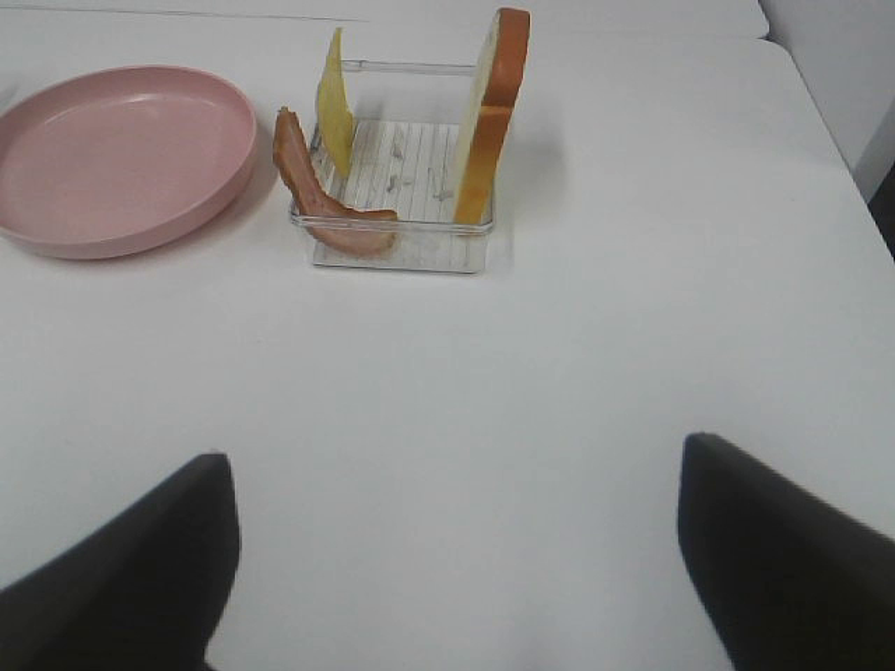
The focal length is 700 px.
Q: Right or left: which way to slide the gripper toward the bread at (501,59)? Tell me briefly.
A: Easy: right.
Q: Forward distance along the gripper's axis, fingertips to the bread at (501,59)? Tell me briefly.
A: About 346 mm along the axis.
